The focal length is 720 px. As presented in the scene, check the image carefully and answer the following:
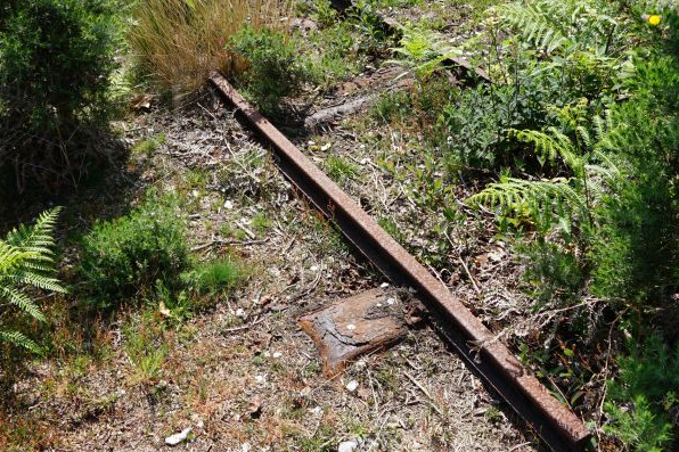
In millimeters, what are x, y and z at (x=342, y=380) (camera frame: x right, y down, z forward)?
(15, 699, 3435)

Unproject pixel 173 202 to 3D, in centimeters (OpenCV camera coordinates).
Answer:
(-98, -15, 431)

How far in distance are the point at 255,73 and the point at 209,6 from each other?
2.72ft

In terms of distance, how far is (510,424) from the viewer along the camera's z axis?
10.3 feet

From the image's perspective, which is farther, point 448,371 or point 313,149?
point 313,149

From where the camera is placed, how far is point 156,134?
16.2 ft

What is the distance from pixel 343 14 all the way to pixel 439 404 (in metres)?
3.50

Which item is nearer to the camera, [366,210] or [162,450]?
[162,450]

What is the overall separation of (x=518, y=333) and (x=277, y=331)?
1.19 meters

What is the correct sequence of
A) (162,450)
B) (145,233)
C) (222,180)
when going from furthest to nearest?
(222,180) > (145,233) > (162,450)

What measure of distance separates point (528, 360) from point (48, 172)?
3.06 metres

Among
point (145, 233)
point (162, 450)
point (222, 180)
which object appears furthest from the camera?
point (222, 180)

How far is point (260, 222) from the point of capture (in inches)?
168

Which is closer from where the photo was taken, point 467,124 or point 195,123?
point 467,124

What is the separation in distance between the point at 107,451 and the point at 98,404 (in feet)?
0.79

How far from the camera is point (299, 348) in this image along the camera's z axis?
142 inches

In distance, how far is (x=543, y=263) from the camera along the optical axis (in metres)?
3.24

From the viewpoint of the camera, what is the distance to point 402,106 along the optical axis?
4.72 metres

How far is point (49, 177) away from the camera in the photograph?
4533mm

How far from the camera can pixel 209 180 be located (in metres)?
4.59

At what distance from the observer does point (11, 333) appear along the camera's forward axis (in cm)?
346

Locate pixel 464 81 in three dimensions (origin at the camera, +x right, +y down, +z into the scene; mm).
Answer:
(829, -964, 4706)

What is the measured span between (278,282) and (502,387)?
133 centimetres
